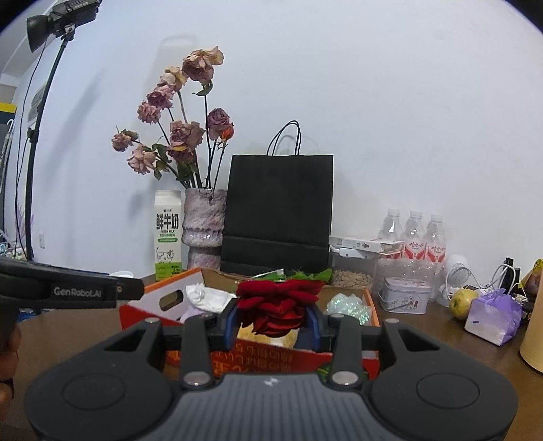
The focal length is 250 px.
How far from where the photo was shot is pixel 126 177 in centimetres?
80.2

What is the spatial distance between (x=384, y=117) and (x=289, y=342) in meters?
0.604

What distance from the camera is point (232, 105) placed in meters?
0.665

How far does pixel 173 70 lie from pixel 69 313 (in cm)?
58.0

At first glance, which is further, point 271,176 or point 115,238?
point 115,238

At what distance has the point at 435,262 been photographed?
1.724ft

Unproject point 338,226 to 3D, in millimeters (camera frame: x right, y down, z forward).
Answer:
(168, -47, 635)

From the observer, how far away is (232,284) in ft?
1.569

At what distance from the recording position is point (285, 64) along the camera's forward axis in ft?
1.995

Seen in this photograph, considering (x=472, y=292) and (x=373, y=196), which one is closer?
(x=472, y=292)

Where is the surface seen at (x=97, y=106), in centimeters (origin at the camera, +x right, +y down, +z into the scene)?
(-80.7, -63.9, 82.1)

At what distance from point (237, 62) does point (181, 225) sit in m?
0.544

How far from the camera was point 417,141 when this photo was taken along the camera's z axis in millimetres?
547

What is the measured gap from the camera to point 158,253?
0.591m

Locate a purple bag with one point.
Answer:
[494,315]

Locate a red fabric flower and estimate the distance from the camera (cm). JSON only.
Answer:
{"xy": [277, 305], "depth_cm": 12.6}

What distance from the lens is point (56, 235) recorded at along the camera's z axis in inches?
38.89

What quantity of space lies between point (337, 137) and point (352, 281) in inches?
14.57

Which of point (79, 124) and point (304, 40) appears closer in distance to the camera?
point (304, 40)

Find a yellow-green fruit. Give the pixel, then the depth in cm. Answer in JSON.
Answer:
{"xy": [462, 302], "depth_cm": 40.7}
